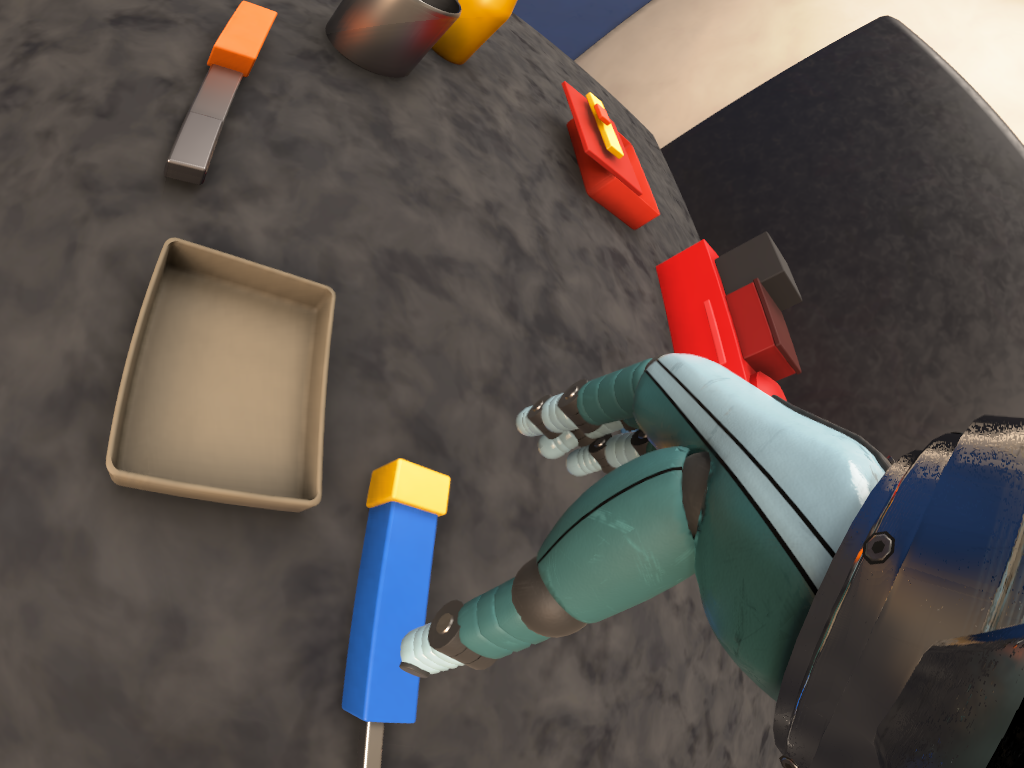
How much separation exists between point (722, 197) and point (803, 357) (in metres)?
0.538

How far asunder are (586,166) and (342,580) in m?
0.601

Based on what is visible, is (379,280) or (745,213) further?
(745,213)

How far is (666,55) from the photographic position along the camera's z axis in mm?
1827

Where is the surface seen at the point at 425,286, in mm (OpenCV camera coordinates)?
(-62, -70, 327)

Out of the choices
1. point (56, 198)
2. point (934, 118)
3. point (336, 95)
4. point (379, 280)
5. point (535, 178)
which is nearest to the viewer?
point (56, 198)

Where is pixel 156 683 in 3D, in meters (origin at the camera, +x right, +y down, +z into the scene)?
(-0.151, 0.127, 0.128)

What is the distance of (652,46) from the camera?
190.8 centimetres

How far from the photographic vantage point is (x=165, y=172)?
199 mm

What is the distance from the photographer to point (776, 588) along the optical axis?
0.051 meters

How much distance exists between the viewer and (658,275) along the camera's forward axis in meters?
0.666

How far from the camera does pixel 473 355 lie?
336 millimetres

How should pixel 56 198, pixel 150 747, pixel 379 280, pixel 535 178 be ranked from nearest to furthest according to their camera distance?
pixel 150 747
pixel 56 198
pixel 379 280
pixel 535 178

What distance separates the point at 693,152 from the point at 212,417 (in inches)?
59.34

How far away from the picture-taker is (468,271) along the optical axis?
36.7cm

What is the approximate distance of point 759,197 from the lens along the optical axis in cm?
109.1

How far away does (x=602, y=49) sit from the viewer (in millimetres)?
2203

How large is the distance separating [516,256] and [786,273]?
0.365 metres

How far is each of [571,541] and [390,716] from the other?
6.50 inches

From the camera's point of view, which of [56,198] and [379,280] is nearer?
[56,198]

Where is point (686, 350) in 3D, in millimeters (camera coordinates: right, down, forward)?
(229, -44, 585)

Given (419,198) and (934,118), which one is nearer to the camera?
(419,198)

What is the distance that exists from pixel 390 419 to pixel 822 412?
98.5cm
